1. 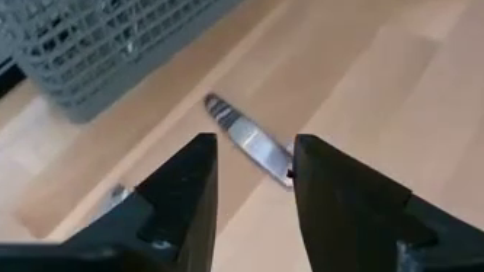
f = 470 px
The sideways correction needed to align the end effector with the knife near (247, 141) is 2.5 centimeters right.
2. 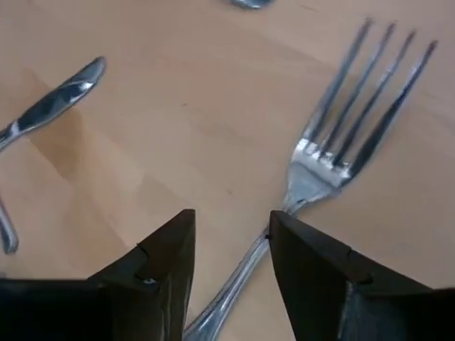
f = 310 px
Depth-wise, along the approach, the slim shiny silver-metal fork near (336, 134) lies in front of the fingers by 2.7 centimeters.
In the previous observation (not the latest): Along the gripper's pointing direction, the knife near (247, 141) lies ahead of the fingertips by 20.3 centimeters.
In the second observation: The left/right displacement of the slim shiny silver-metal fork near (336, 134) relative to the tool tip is 4.7 centimeters right.
